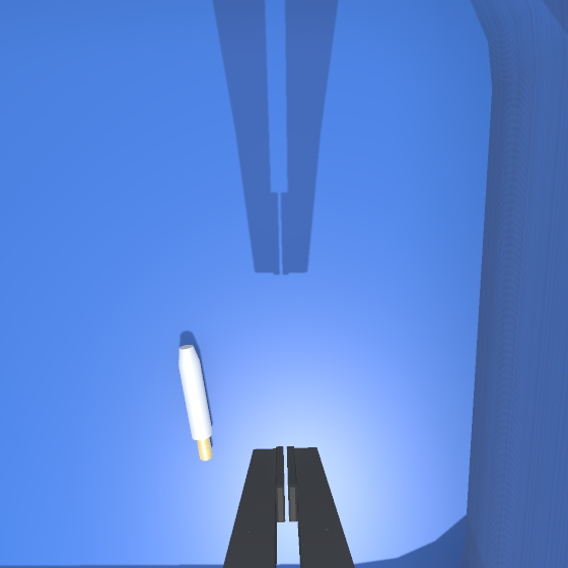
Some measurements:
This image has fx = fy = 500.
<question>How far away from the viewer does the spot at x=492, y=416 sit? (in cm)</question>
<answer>19.3 cm</answer>
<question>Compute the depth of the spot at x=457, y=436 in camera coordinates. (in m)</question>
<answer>0.216 m</answer>
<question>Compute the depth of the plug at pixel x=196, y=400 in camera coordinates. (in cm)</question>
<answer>20.5 cm</answer>
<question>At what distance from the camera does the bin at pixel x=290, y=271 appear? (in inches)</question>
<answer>8.0 in</answer>
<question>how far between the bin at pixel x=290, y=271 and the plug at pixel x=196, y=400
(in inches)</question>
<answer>2.6 in</answer>
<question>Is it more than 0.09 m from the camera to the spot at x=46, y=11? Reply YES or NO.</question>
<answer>YES</answer>
